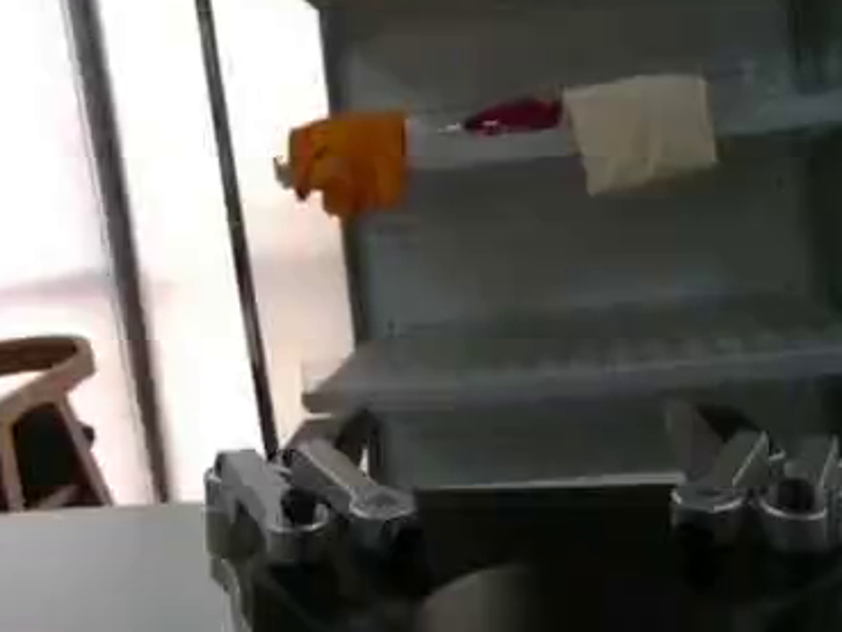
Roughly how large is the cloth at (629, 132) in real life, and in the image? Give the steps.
Real size ≈ 19.3 cm
Edge pixels: (579, 142), (711, 117)
Apparent size = √((711 - 579)² + (142 - 117)²) = 134 px
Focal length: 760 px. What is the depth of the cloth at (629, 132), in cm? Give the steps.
Distance from the camera = focal length × real size / apparent size = 760 × 19.3 / 134 = 109.5 cm
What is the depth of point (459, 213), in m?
1.523
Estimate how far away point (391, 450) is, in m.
1.574
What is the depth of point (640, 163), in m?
1.102
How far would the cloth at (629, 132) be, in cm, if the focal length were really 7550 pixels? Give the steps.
Distance from the camera = focal length × real size / apparent size = 7550 × 19.3 / 134 = 1087.4 cm
